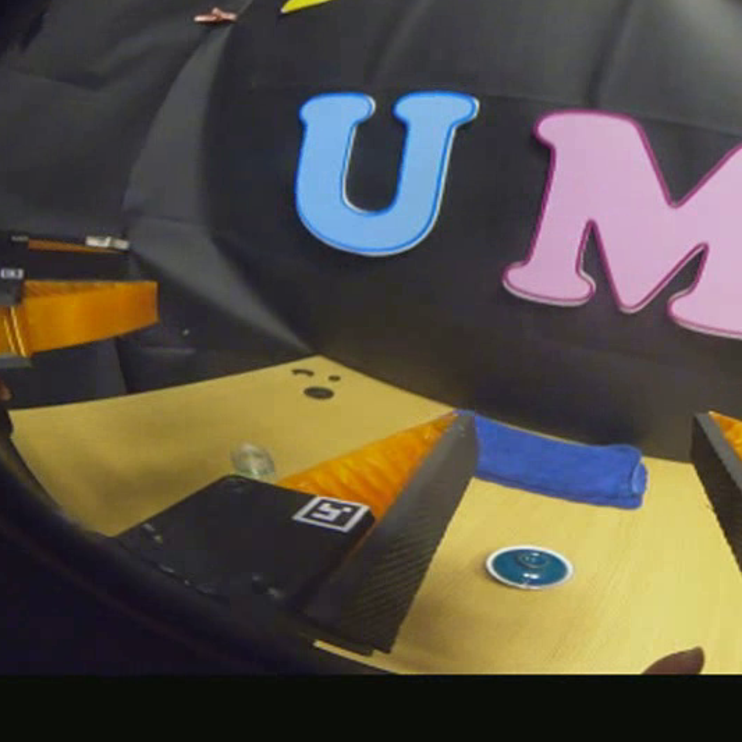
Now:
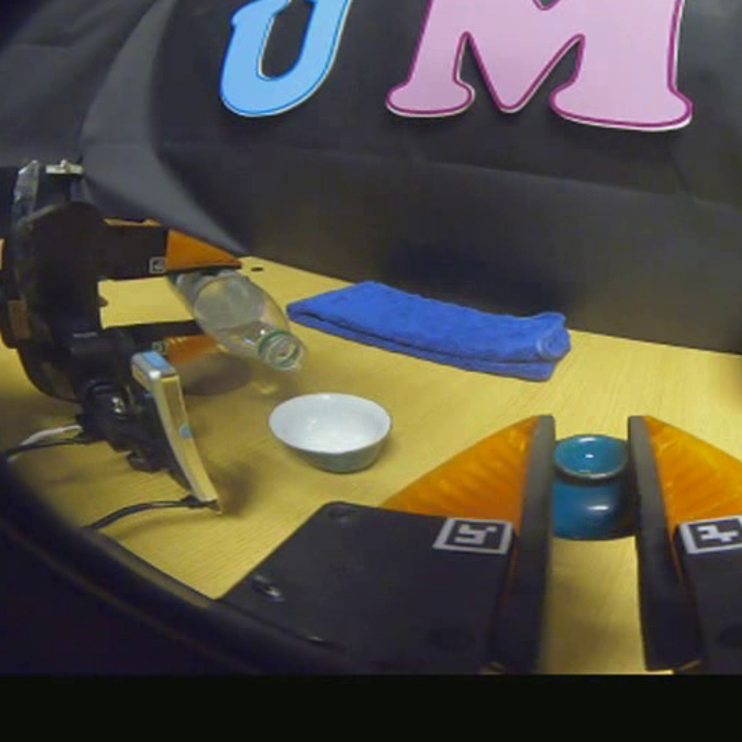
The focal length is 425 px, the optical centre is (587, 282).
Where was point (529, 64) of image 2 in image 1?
[653, 269]
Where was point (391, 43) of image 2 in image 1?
[497, 194]
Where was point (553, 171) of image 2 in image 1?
[659, 359]
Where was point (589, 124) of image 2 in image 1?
[697, 330]
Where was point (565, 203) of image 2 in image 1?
[665, 384]
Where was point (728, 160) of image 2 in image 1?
out of view
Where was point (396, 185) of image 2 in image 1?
[501, 344]
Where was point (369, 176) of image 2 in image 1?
[472, 329]
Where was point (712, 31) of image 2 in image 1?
out of view
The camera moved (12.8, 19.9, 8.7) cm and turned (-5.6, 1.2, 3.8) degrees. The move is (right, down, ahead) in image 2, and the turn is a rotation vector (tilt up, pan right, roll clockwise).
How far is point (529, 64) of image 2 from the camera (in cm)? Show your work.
Match in image 1: (653, 269)
Lens distortion: too large to triangulate
Estimated depth ≈ 41.4 cm
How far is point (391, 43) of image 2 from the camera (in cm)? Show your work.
Match in image 1: (497, 194)
Lens distortion: too large to triangulate
Estimated depth ≈ 41.9 cm
